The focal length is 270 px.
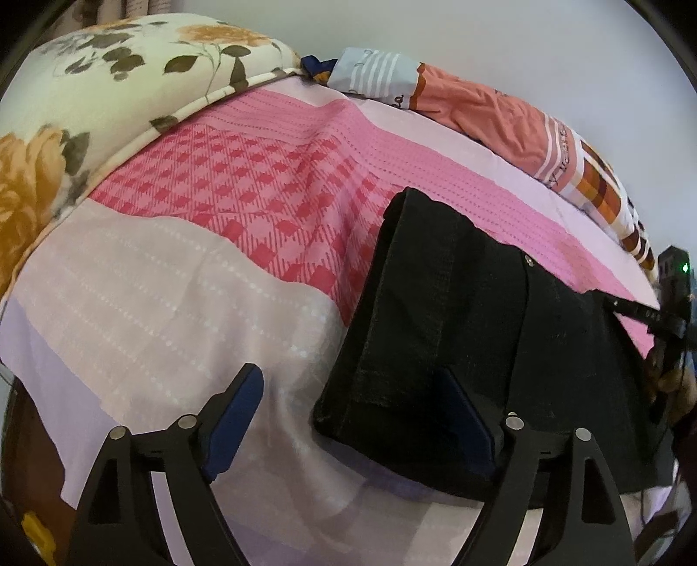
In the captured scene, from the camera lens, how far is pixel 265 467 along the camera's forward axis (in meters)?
0.100

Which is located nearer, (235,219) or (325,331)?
(325,331)

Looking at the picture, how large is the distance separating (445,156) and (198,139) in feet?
1.031

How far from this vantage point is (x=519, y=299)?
14.7 centimetres

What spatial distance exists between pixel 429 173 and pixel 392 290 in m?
0.221

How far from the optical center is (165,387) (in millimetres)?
102

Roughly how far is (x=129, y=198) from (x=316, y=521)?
0.910ft

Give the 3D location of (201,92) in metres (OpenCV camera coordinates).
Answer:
(-0.190, -0.260, 0.232)

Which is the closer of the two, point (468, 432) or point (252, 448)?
point (468, 432)

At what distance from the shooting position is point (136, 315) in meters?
0.123

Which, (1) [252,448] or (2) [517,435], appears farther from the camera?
(1) [252,448]

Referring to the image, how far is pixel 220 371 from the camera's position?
11.5cm

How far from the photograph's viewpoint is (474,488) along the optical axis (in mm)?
89

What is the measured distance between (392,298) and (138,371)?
0.441 ft

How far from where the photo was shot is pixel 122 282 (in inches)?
5.06

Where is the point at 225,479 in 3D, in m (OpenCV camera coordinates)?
(-0.057, 0.085, 0.092)

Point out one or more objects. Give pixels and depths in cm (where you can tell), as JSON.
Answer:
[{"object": "black pants", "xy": [458, 331], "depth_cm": 12.5}, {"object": "floral pillow", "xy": [87, 96]}, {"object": "bedspread", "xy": [183, 279], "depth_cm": 13.9}]

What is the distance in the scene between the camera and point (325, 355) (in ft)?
0.433
